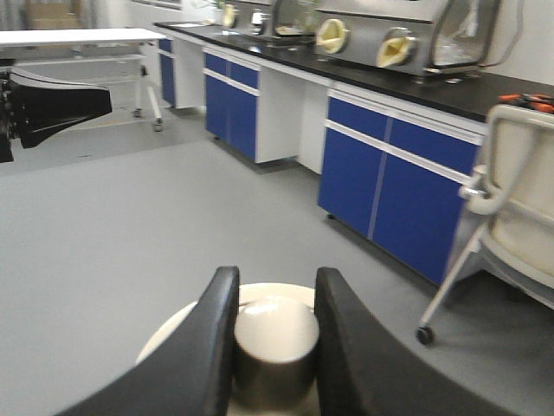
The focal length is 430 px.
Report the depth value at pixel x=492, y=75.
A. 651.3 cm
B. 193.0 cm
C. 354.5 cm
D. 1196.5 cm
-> B.
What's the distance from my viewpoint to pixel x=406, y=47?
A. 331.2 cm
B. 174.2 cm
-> B.
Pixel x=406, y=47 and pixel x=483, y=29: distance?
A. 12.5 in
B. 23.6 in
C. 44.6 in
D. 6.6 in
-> A.
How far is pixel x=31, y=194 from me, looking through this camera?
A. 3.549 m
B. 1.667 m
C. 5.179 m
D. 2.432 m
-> D.
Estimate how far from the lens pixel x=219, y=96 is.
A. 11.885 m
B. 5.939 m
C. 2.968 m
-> C.
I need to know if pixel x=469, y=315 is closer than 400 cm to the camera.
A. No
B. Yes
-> B.
